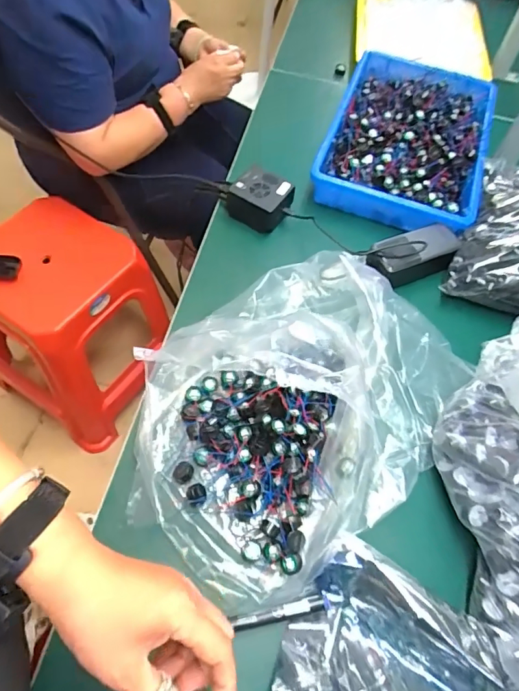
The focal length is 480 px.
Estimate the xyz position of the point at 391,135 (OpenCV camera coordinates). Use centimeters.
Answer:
(22.1, -35.2, 80.5)

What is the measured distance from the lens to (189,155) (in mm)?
1206

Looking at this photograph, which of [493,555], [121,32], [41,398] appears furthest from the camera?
[41,398]

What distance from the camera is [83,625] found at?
282mm

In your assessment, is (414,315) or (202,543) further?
(414,315)

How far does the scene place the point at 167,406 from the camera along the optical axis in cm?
55.1

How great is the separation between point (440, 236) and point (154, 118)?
603 mm

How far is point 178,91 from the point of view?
92.7cm

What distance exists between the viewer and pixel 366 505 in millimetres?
505

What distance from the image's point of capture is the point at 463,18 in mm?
1001

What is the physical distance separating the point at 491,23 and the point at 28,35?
1129 mm

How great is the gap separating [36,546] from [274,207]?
53.8cm

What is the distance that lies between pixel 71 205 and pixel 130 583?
0.990m

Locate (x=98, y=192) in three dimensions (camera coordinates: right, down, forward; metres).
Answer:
(-0.370, -0.351, 1.106)

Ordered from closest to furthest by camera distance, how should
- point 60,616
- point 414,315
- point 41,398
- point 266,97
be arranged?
point 60,616, point 414,315, point 266,97, point 41,398

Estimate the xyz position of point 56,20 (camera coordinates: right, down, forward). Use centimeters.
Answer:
(-31.9, -51.1, 75.6)

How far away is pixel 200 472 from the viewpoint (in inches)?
20.97

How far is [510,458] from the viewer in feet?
1.553

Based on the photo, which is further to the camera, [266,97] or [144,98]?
[266,97]

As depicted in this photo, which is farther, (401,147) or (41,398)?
(41,398)

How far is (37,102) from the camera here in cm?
87.2

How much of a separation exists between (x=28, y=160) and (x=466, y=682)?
3.830 ft

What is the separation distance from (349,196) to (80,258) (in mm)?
582
